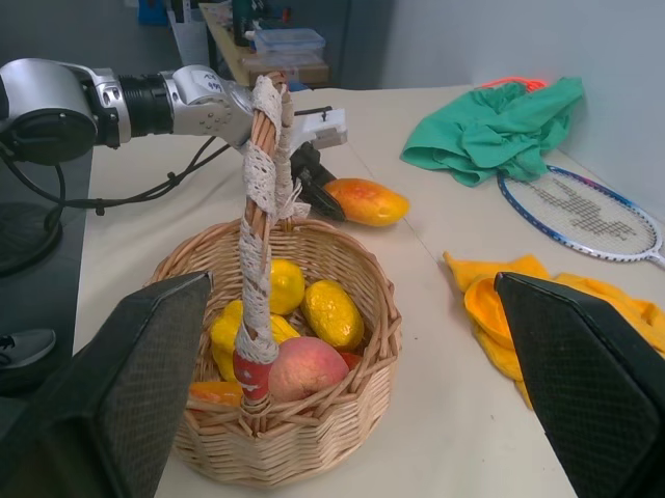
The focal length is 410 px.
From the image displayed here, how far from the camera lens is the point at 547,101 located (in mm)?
653

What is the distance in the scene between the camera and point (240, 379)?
0.667 ft

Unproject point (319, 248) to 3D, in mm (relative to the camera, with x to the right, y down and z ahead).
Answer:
(-6, 1, 380)

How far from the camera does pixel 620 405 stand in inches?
2.42

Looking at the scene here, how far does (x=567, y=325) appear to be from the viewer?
74 mm

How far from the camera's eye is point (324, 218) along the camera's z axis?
522 millimetres

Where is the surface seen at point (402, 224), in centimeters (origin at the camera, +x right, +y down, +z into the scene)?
(9.9, -3.0, 53.3)

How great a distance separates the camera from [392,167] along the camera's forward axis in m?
0.633

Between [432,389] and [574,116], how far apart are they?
0.586 m

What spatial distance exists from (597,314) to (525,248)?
50.0cm

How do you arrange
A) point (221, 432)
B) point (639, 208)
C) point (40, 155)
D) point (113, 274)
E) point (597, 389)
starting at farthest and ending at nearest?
point (639, 208) > point (113, 274) > point (40, 155) > point (221, 432) > point (597, 389)

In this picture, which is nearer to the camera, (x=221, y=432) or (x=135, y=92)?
(x=221, y=432)

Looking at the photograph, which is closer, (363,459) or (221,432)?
(221,432)

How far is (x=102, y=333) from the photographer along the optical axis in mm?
67

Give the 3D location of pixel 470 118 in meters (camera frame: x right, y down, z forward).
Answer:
(0.257, -0.230, 0.729)

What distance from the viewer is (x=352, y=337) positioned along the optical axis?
1.145 feet

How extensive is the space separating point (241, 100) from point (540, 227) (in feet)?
1.388

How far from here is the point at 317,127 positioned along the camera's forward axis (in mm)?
441

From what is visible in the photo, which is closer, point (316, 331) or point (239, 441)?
point (239, 441)

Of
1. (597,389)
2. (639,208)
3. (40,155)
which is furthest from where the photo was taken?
(639,208)

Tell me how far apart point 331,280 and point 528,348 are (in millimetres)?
308

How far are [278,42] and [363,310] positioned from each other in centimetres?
105.3

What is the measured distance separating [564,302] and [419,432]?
301mm
